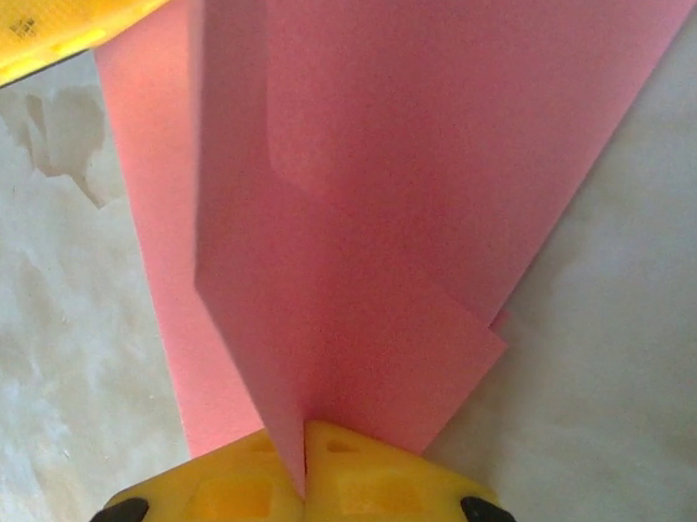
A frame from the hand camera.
What's the left-right separation from the fingertips to the paper at column 405, row 121 (meters)? Tell me briefly.
0.016 m to the right or so.
how far till the fingertips are even with the paper at column 405, row 121
Use meters. Tell me briefly.
Around 0.010 m to go.
The paper at column 405, row 121: does the gripper go up or down in its camera picture to point straight at it? Tell me briefly.
Direction: up.
